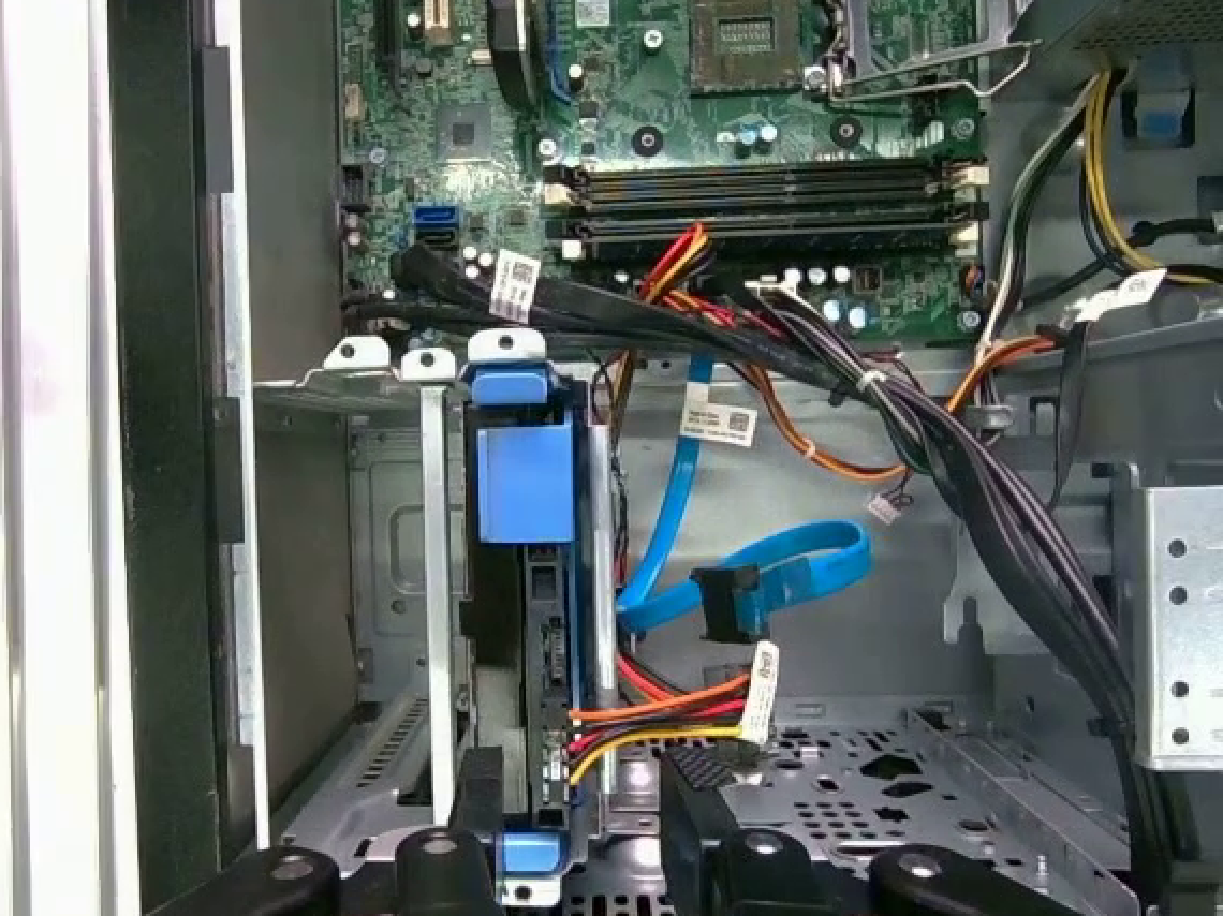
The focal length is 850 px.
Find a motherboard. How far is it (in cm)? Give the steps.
Position in the image: (563, 101)
Edge pixels: (342, 139), (981, 139)
Size in the image = 981 − 342 = 639 px
True size ≈ 24.5 cm
Depth = focal length × true size ÷ size in the image = 850 × 24.5 ÷ 639 = 32.6 cm
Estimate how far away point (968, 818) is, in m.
0.250
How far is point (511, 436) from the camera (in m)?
0.193
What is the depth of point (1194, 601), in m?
0.179
